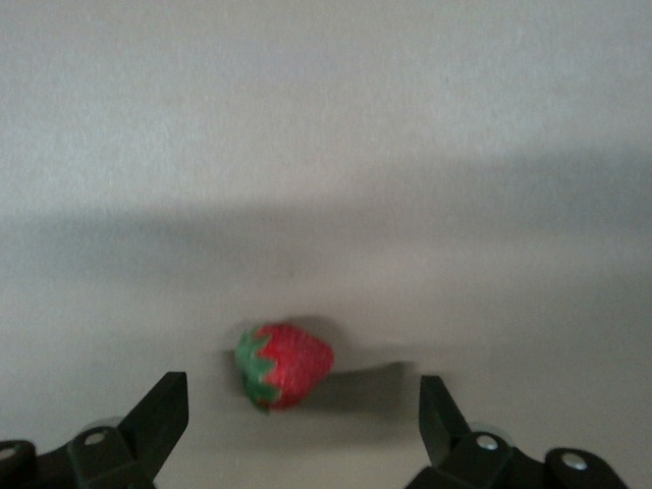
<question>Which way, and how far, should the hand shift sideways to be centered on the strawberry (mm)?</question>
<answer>Left: 6 millimetres.</answer>
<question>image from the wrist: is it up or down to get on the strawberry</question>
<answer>Up.</answer>
